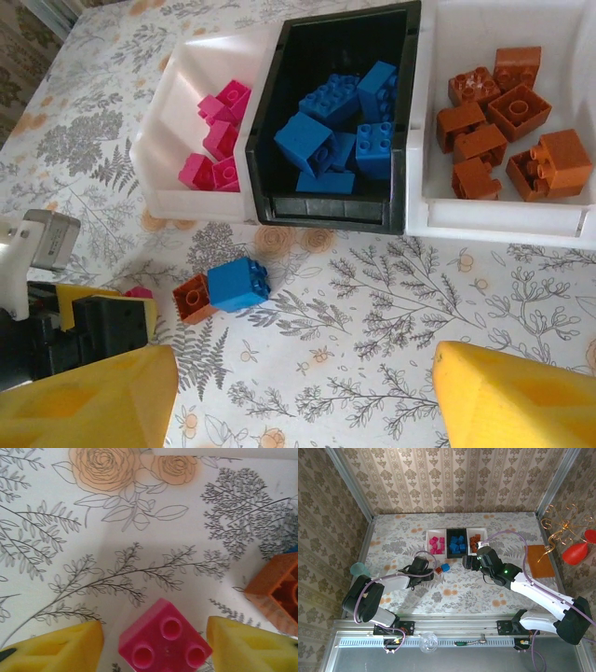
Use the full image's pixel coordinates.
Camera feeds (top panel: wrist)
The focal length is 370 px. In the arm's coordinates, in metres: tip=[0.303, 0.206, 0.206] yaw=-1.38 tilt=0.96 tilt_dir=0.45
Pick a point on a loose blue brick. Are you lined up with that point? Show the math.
Loose blue brick: pixel (237, 283)
Where the gripper would land if lowered straight down: (395, 390)
Error right in the image ≈ -0.111 m
Error up in the image ≈ 0.081 m
Image right, in the arm's axes = (cos(yaw), sin(yaw)) = (cos(-1.38), sin(-1.38)) = (0.190, -0.982)
Image up, in the arm's axes = (-sin(yaw), cos(yaw)) = (0.982, 0.190)
Move = error right * image right + error up * image up = -0.111 * (0.190, -0.982) + 0.081 * (0.982, 0.190) = (0.058, 0.124) m
New position = tip + move = (0.303, 0.206) + (0.058, 0.124) = (0.361, 0.330) m
Distance to move = sqrt(0.058^2 + 0.124^2) = 0.137 m
Lined up (within 0.02 m)? 0.137 >= 0.02, so no
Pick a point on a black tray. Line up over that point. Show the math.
Black tray: pixel (326, 210)
Where the gripper would land if lowered straight down: (395, 390)
Error right in the image ≈ -0.032 m
Error up in the image ≈ 0.128 m
Image right, in the arm's axes = (cos(yaw), sin(yaw)) = (cos(-1.38), sin(-1.38)) = (0.190, -0.982)
Image up, in the arm's axes = (-sin(yaw), cos(yaw)) = (0.982, 0.190)
Move = error right * image right + error up * image up = -0.032 * (0.190, -0.982) + 0.128 * (0.982, 0.190) = (0.120, 0.056) m
New position = tip + move = (0.303, 0.206) + (0.120, 0.056) = (0.423, 0.262) m
Distance to move = sqrt(0.120^2 + 0.056^2) = 0.132 m
Lined up already (within 0.02 m)? 0.132 >= 0.02, so no
